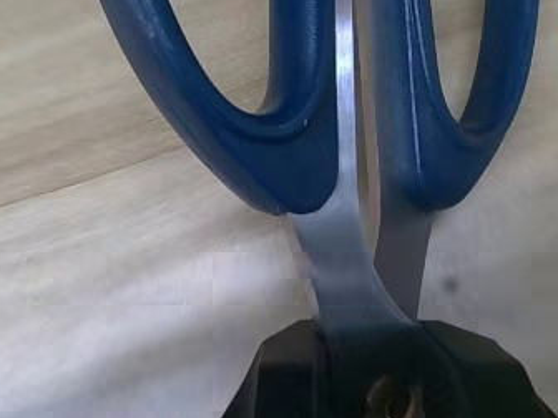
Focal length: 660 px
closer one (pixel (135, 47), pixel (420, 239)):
pixel (135, 47)
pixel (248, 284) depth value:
13.1 cm
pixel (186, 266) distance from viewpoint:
13.3 cm
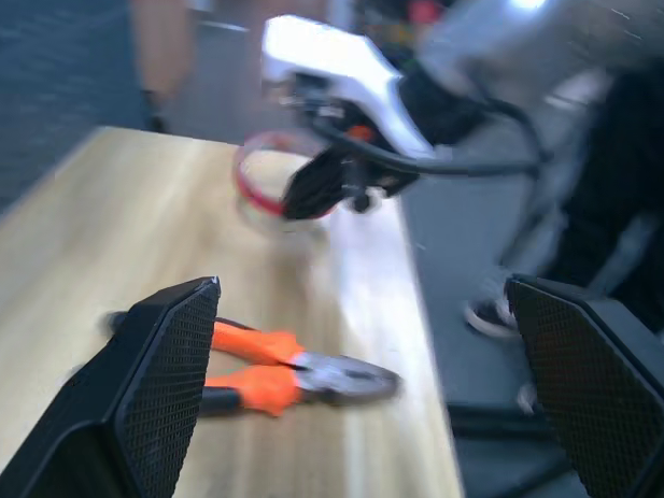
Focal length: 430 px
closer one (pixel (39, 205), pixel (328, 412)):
pixel (328, 412)
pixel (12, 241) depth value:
27.7 cm
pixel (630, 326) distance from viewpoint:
7.0 cm
